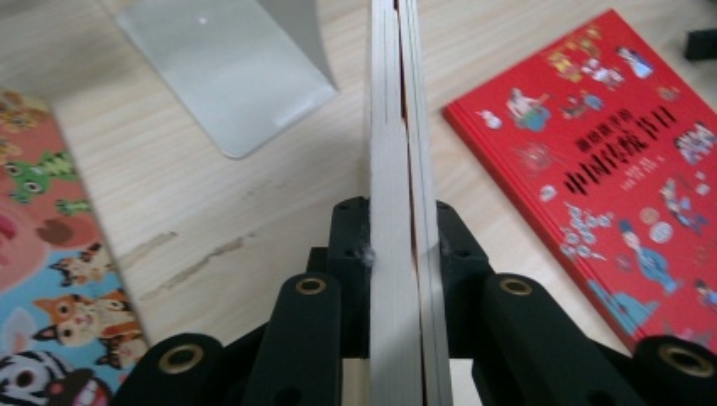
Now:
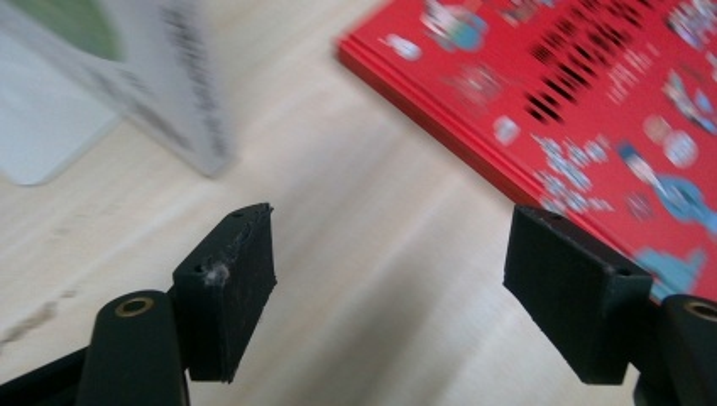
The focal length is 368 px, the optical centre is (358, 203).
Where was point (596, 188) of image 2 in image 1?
[598, 245]
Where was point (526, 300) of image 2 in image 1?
on the gripper
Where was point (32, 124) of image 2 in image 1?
[238, 116]
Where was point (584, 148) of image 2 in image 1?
[597, 217]
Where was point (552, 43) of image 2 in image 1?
[592, 139]
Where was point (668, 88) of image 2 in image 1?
[664, 189]
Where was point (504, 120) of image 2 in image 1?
[548, 186]
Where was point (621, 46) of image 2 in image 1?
[639, 152]
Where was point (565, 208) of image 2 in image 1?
[575, 254]
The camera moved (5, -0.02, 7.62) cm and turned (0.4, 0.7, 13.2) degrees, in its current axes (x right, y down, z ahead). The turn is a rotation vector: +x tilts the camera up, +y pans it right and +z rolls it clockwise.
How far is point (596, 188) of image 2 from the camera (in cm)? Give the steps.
Match in image 1: (598, 245)
Lens distortion: small
With the camera's turn undone = (598, 245) rotated by (-0.4, -0.7, -13.2) degrees = (595, 192)
Shift in y = 192 − 188 = 4 px, too small to triangulate
Estimated depth ≈ 15.1 cm
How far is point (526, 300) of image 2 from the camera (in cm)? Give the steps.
Match in image 1: it moves with the camera, so can't triangulate
Estimated depth ≈ 9.2 cm
